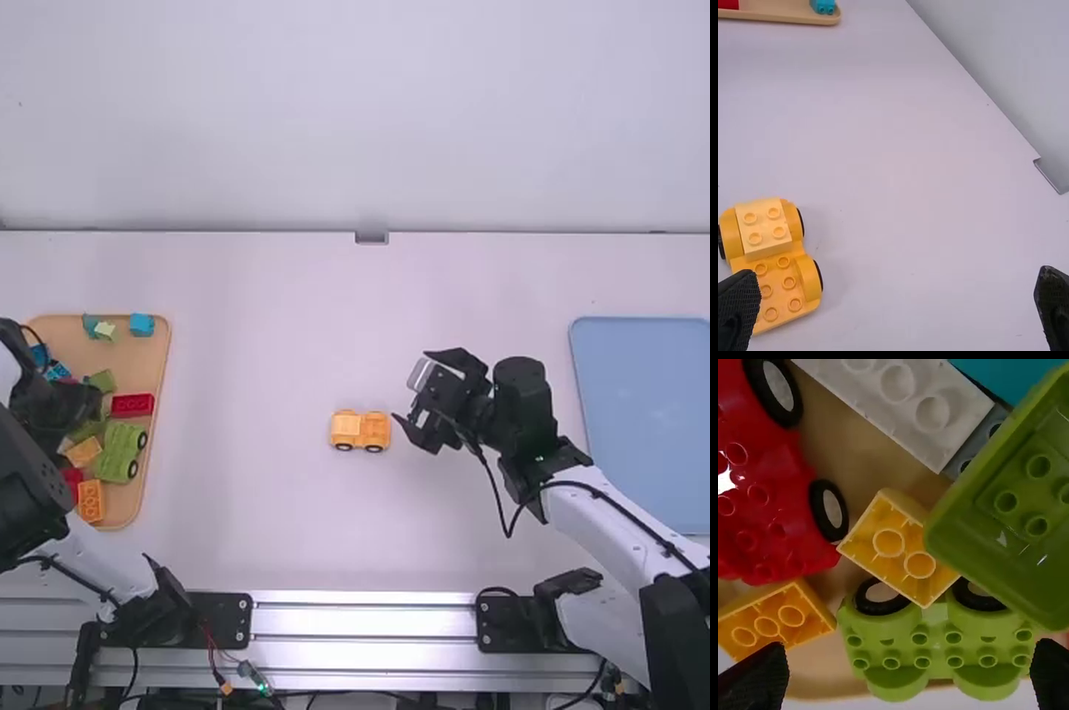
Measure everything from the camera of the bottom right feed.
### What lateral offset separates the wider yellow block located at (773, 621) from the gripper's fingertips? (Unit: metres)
left: 0.067 metres

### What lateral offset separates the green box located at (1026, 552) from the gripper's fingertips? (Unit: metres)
right: 0.042 metres

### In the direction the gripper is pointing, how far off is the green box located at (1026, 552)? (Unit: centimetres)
approx. 2.6 centimetres

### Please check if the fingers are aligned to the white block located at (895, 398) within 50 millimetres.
nope

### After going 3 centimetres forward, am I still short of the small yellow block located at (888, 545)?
yep

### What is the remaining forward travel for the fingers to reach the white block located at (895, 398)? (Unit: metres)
approx. 0.054 metres

